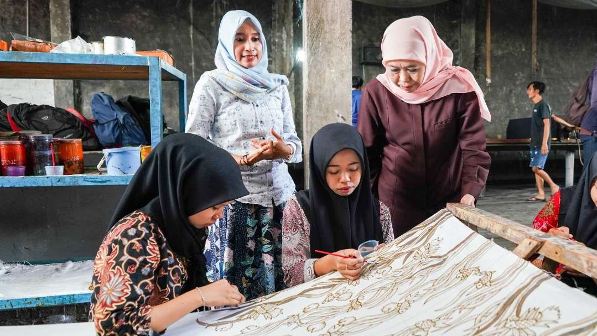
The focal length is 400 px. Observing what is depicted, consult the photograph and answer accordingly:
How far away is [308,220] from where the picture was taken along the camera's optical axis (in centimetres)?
163

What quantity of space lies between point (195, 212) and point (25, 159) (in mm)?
1353

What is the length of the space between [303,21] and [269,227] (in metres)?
1.48

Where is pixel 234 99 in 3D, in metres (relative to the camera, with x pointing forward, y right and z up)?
(1.95, -0.31, 0.33)

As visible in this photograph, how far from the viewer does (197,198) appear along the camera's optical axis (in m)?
1.21

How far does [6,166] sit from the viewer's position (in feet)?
6.44

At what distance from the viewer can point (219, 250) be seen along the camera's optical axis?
192 cm

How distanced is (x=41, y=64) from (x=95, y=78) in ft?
2.46

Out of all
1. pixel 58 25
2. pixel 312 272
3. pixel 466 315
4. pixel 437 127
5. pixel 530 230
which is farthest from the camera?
pixel 58 25

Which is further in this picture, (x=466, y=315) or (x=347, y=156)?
(x=347, y=156)

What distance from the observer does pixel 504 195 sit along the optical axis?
22.5ft

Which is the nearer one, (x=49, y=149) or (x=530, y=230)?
(x=530, y=230)

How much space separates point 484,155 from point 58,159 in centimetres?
213

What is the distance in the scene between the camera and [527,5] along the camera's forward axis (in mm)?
9133

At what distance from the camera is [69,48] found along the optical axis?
2053mm

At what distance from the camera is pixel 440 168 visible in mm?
1899

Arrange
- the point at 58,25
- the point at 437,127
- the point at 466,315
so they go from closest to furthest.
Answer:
the point at 466,315, the point at 437,127, the point at 58,25

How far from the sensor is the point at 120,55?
6.70 feet

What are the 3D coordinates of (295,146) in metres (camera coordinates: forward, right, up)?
(2.08, -0.01, 0.11)

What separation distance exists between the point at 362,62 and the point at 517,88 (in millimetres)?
3772

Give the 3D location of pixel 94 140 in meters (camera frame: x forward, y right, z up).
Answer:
(2.61, -1.34, 0.18)

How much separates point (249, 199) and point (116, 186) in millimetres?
1448

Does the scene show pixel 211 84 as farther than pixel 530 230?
Yes
